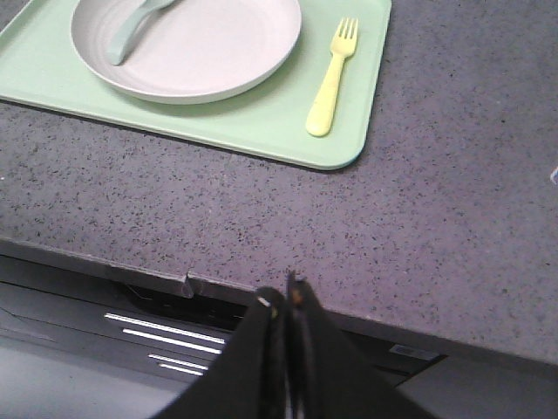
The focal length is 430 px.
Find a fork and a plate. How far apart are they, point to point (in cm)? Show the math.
Fork: at (343, 43), depth ≈ 44.8 cm
Plate: at (202, 51), depth ≈ 43.7 cm
Difference across the image ≈ 14.5 cm
Depth difference = 44.8 - 43.7 = 1.1 cm
Distance = √(difference across the image² + depth difference²) = √(14.5² + 1.1²) = 14.5 cm
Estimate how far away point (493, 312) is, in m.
0.308
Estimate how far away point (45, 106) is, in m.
0.391
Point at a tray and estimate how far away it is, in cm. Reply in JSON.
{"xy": [44, 74], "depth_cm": 41.6}
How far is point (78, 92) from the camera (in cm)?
40.5
